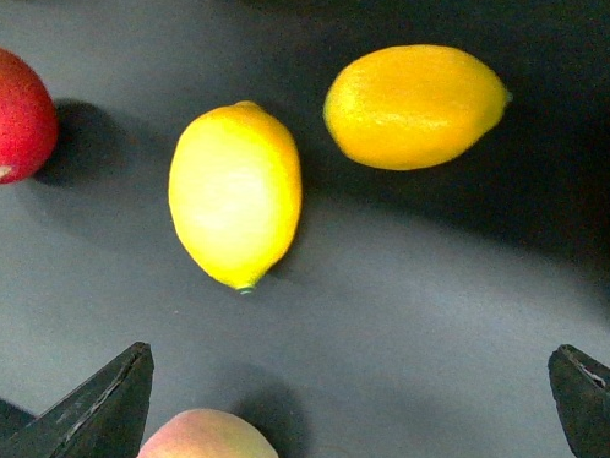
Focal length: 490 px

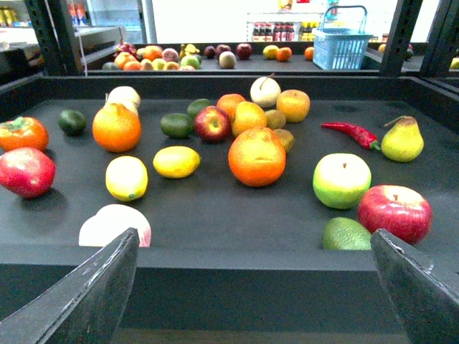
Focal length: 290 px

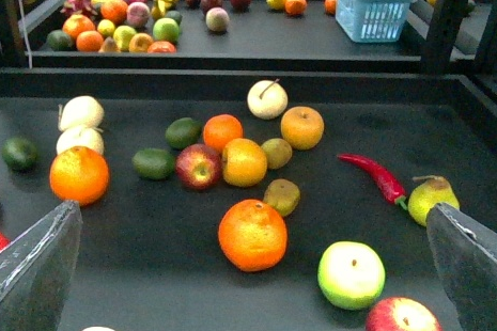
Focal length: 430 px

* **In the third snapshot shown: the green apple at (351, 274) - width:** 85 millimeters.
